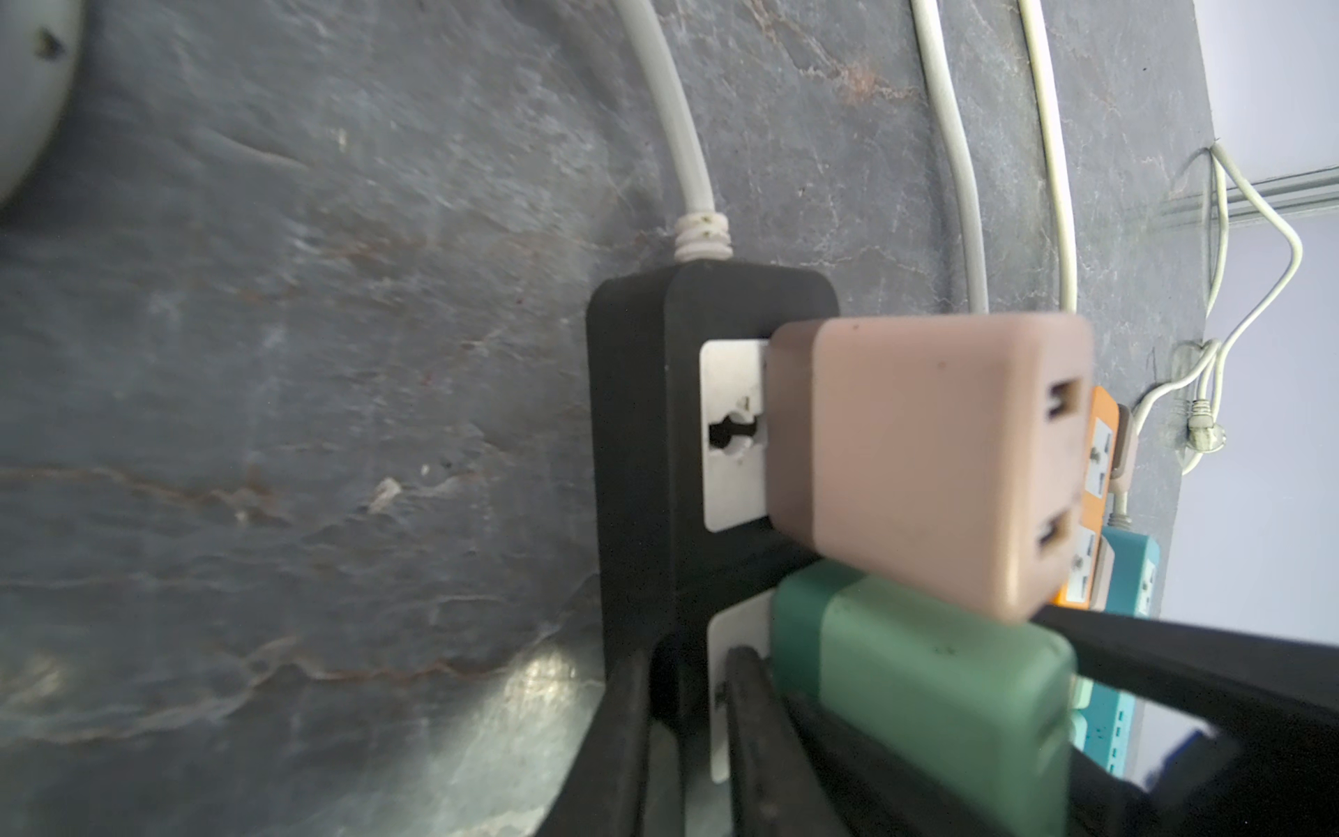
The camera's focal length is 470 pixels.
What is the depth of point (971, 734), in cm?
6.9
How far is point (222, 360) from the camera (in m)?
0.072
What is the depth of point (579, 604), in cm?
10.9
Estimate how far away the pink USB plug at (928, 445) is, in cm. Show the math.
Actual size ~ 3.8 cm
Edges: (928, 316), (928, 592)
Size in the image = 592 - 316 = 276 px
Distance from the camera = focal length * actual size / size in the image = 470 * 3.8 / 276 = 6.5 cm
